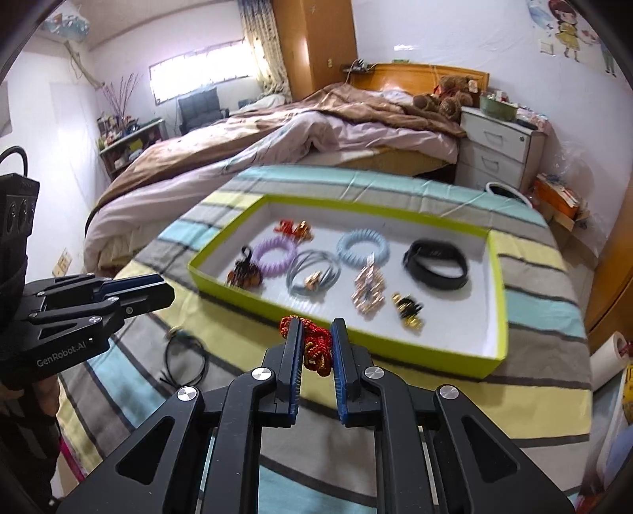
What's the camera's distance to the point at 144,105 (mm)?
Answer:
About 1755 millimetres.
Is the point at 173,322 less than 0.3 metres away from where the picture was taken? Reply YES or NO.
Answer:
YES
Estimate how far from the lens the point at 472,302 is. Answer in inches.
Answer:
The depth is 7.3 inches.
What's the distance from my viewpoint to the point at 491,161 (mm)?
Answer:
Its depth is about 871 millimetres.
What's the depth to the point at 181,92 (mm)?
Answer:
1932 millimetres, roughly.
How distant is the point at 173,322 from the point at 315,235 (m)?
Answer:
About 0.181 metres, straight-line.
